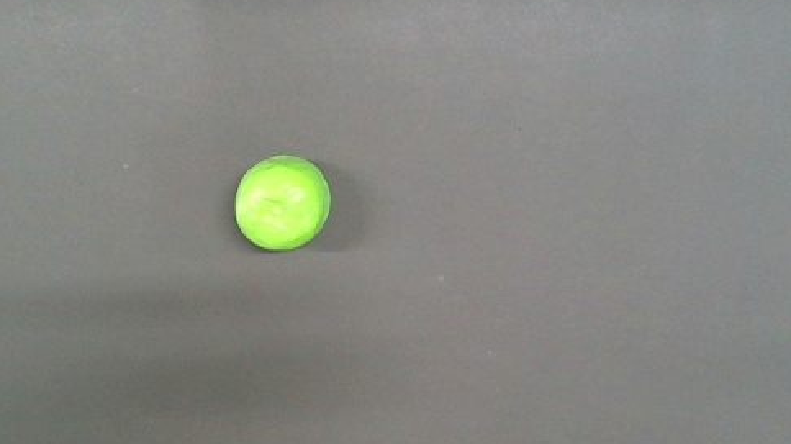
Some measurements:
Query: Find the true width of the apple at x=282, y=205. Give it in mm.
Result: ~77 mm
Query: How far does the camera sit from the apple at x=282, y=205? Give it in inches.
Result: ~19.4 in
